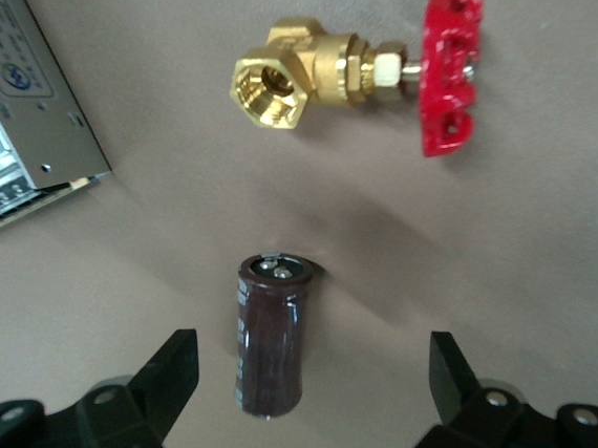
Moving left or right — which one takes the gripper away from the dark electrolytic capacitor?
Right
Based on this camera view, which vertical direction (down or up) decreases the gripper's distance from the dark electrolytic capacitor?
Up
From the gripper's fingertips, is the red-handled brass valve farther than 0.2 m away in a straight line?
No
